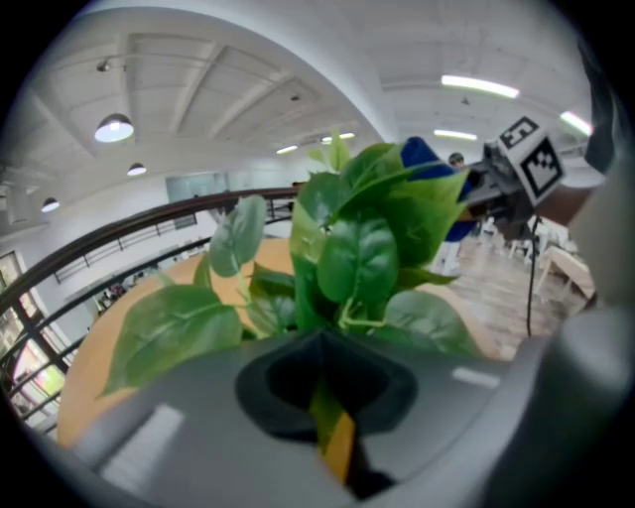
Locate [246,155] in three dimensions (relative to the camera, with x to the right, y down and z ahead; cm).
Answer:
(-243.6, -336.6, 419.5)

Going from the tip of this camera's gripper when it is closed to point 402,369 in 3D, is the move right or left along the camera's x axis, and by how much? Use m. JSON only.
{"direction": "right", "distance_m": 0.028}

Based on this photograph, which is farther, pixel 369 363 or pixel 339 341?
pixel 339 341

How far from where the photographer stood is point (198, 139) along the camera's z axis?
2925 millimetres

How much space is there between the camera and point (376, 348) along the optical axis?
0.226ft

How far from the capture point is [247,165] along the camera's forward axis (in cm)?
433.4

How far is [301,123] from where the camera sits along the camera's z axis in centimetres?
332.0

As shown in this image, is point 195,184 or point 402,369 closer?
point 402,369

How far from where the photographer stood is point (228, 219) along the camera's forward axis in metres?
0.102

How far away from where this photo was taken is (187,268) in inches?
16.63

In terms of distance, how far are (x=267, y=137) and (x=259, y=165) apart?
1028mm

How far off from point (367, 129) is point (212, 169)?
438.9 cm

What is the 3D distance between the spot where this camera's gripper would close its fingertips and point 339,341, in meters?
0.030

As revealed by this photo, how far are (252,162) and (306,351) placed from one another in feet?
19.305

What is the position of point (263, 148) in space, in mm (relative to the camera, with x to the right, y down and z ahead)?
(-1957, -3768, 4433)

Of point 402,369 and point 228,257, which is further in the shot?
point 228,257

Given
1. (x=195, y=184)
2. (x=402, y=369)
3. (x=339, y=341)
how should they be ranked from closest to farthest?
1. (x=402, y=369)
2. (x=339, y=341)
3. (x=195, y=184)

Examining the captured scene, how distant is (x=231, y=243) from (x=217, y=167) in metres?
5.476

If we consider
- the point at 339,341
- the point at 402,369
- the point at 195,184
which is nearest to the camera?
the point at 402,369

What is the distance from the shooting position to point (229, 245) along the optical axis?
93 millimetres

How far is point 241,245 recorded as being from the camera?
3.57 inches

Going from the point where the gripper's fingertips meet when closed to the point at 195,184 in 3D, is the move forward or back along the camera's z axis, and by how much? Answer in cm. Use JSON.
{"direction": "forward", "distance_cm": 339.4}

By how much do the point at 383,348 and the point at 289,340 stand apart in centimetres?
5.4

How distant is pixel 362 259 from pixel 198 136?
18.218 feet

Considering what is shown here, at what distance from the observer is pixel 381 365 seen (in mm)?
55

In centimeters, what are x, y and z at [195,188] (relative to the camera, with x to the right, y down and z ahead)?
(-372.9, -204.0, 355.5)

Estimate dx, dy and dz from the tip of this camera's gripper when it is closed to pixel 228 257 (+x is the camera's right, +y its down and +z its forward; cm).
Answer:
(-6.8, -5.2, -1.9)
